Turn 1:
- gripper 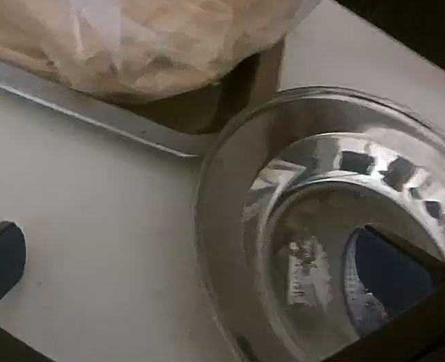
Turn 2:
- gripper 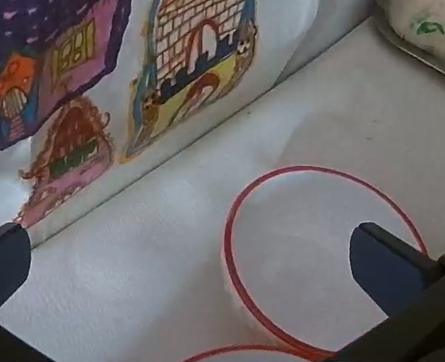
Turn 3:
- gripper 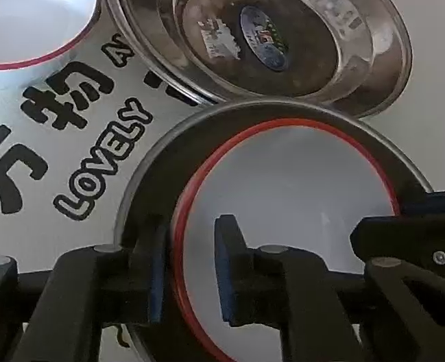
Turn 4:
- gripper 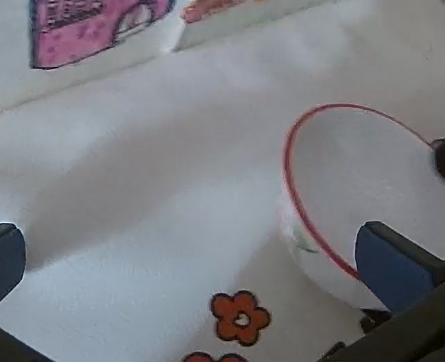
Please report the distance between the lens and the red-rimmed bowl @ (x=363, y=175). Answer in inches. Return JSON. {"estimate_in": 8.1}
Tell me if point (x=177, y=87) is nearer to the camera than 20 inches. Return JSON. {"estimate": true}
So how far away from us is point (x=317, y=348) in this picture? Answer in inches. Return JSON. {"estimate_in": 7.3}
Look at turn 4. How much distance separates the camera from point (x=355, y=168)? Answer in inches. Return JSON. {"estimate_in": 8.1}
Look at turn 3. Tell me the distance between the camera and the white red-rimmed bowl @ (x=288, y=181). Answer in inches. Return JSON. {"estimate_in": 7.0}
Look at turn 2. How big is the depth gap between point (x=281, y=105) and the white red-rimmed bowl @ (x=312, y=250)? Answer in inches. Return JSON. {"estimate_in": 2.5}
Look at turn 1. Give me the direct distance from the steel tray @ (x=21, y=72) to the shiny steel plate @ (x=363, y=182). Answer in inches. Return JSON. {"estimate_in": 6.1}
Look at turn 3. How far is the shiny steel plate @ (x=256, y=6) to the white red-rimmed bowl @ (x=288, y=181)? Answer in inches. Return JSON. {"estimate_in": 5.9}
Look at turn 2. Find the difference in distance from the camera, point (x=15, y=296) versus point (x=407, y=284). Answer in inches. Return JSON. {"estimate_in": 3.3}
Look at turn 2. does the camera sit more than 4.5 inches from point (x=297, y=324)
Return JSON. {"estimate": true}
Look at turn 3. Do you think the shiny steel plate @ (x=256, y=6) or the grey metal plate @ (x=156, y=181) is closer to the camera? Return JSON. {"estimate": "grey metal plate"}
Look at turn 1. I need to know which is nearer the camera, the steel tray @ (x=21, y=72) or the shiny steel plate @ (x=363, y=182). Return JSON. {"estimate": "steel tray"}
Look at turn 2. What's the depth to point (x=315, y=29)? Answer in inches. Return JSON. {"estimate_in": 13.1}
